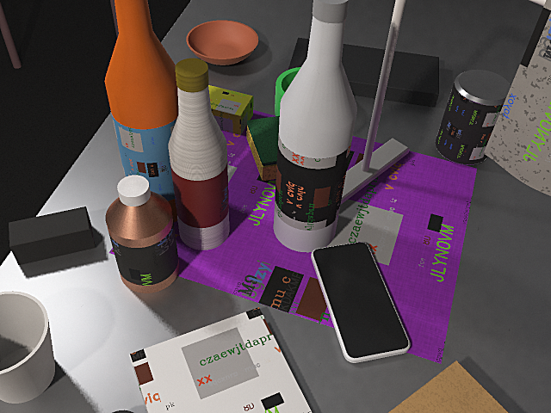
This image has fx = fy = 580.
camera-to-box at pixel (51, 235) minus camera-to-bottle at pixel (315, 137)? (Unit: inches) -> About 3.5in
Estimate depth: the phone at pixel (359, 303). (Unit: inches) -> About 24.7in
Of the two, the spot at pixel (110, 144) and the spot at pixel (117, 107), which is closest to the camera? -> The spot at pixel (117, 107)
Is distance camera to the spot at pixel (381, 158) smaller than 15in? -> No
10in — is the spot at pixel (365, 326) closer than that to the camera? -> No
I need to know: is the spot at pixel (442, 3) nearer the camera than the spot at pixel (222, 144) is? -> No
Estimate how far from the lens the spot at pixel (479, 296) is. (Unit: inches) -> About 25.6in
